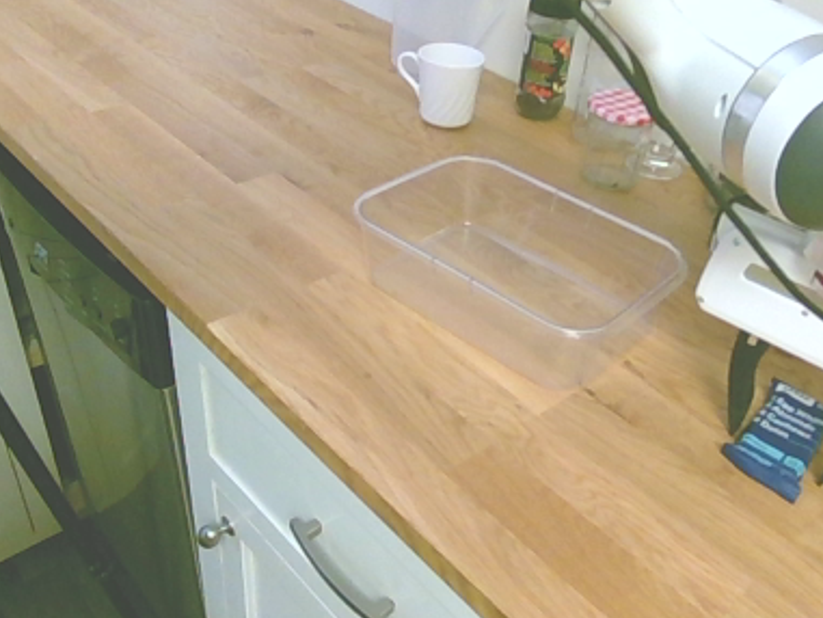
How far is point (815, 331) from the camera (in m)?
0.567
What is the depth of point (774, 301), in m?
0.578
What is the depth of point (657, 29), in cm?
47.0
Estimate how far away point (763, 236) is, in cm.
56.5
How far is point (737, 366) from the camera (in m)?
0.627
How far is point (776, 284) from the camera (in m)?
0.575
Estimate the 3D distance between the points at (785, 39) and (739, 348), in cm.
24.8
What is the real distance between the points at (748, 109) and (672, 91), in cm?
6.4
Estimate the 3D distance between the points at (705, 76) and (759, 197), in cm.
7.5
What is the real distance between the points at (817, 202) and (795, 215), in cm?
1.4
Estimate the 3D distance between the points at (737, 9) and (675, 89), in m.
0.053
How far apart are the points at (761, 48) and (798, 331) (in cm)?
21.3
